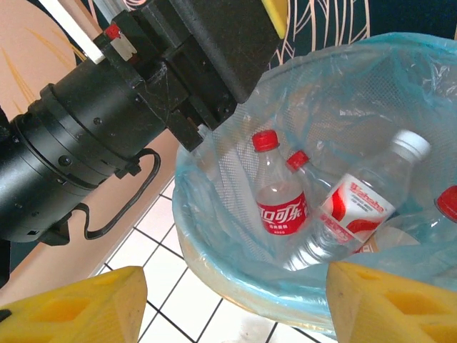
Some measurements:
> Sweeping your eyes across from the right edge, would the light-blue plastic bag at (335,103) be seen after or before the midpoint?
before
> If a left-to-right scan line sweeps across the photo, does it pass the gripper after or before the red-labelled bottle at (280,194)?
before
